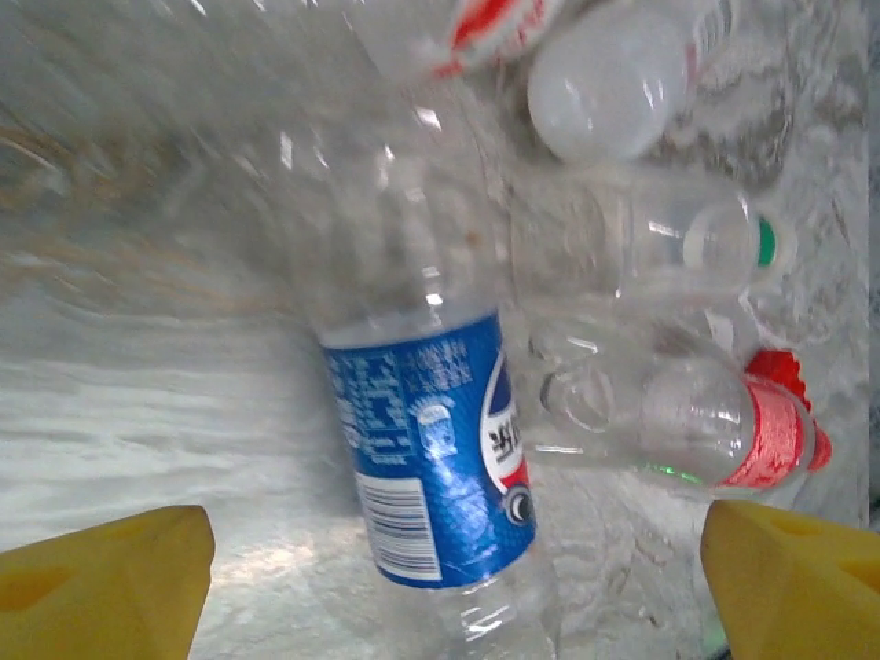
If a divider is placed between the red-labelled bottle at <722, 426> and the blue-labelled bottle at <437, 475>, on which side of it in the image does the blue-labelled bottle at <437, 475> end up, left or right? Left
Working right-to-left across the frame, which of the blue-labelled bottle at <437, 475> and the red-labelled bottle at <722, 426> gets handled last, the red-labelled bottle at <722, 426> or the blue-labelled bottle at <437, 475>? The blue-labelled bottle
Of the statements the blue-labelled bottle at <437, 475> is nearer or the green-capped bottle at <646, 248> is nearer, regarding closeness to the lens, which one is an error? The green-capped bottle is nearer
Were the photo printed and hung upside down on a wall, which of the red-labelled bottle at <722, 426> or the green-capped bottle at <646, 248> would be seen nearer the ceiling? The red-labelled bottle
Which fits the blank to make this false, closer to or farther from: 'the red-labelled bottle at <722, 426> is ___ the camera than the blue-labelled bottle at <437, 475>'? Closer to
